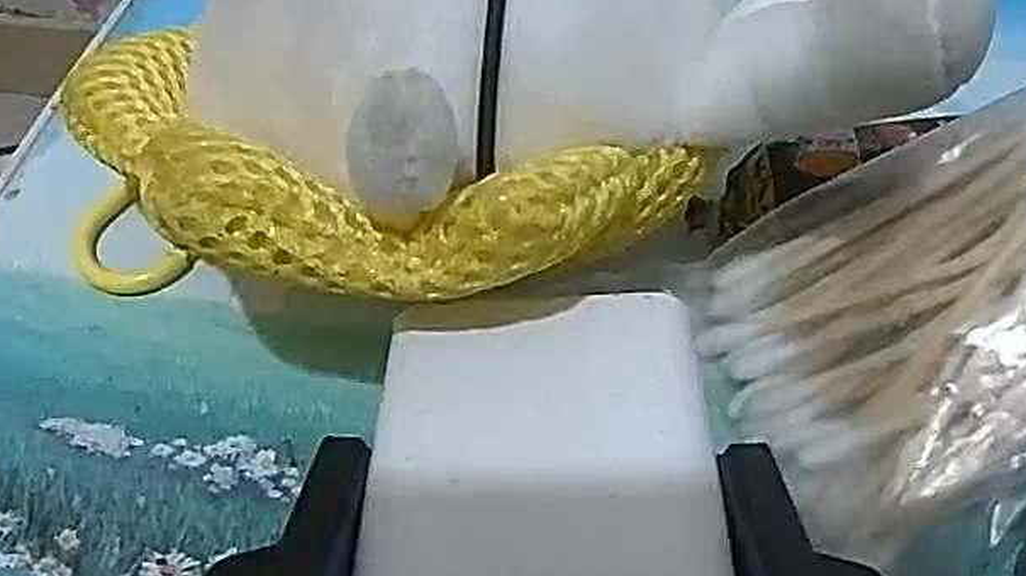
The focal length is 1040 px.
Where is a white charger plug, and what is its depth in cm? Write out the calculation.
Position in the image: (541, 531)
Edge pixels: (356, 553), (727, 532)
Size in the image = sqrt((727 - 356)^2 + (553 - 532)^2) = 372 px
Physical size ≈ 3.6 cm
Distance from the camera = focal length * physical size / size in the image = 1040 * 3.6 / 372 = 10.1 cm
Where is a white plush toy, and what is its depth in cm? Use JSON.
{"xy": [353, 26], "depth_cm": 12.2}
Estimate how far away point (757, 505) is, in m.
0.10
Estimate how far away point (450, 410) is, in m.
0.11
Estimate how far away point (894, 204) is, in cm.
14.6
